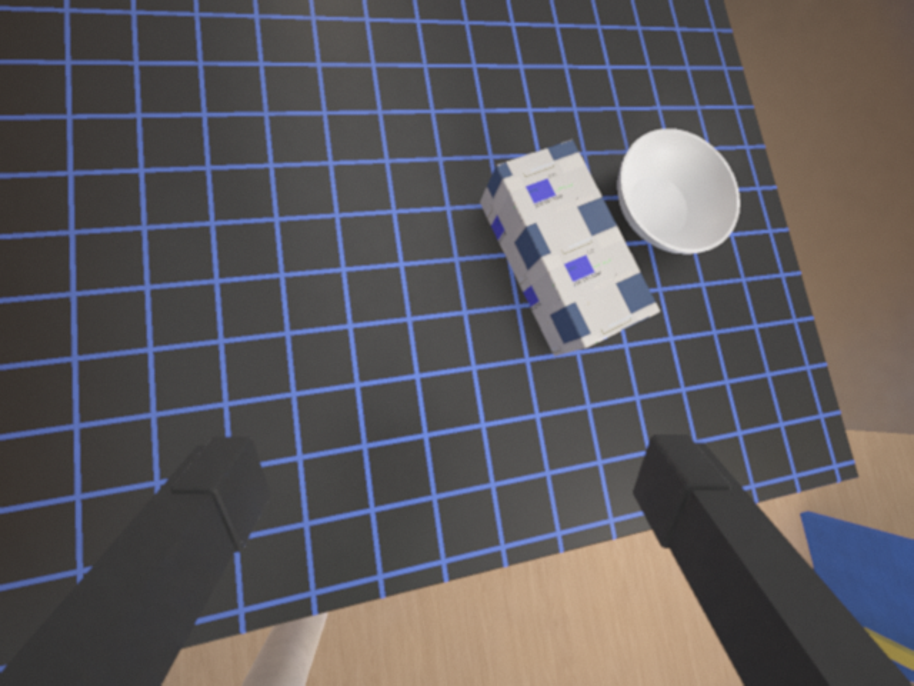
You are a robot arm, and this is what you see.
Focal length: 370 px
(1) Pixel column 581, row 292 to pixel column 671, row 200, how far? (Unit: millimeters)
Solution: 174 millimeters
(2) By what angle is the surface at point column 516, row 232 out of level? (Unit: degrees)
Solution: 90°
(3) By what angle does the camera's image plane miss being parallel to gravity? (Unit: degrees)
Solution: 77°
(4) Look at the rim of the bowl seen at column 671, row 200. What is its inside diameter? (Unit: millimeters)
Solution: 111 millimeters
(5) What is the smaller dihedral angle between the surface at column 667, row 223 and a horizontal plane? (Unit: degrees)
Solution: 0°
